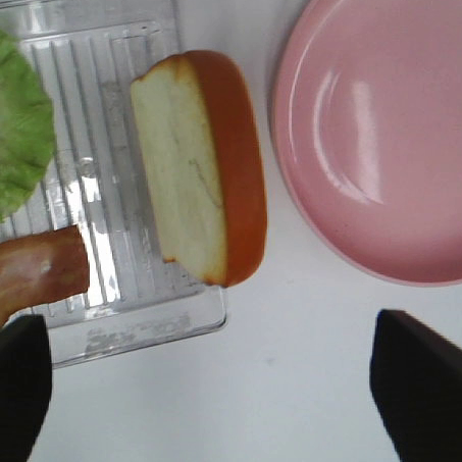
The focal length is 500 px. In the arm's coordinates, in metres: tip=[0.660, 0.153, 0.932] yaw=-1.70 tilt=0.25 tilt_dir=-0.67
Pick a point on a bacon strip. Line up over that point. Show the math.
Bacon strip: pixel (36, 268)
Where the gripper would land: (166, 231)
Error right in the image: about -0.076 m
Error up in the image: about -0.029 m
Image right, in the arm's axes = (cos(yaw), sin(yaw)) = (cos(-1.70), sin(-1.70)) = (-0.129, -0.992)
Image up, in the arm's axes = (-sin(yaw), cos(yaw)) = (0.992, -0.129)
Move = error right * image right + error up * image up = -0.076 * (-0.129, -0.992) + (-0.029) * (0.992, -0.129) = (-0.019, 0.079) m
New position = tip + move = (0.660, 0.153) + (-0.019, 0.079) = (0.641, 0.232) m
Distance to move = sqrt((-0.019)^2 + 0.079^2) = 0.081 m
Lined up before the move (within 0.02 m)? 0.081 >= 0.02, so no
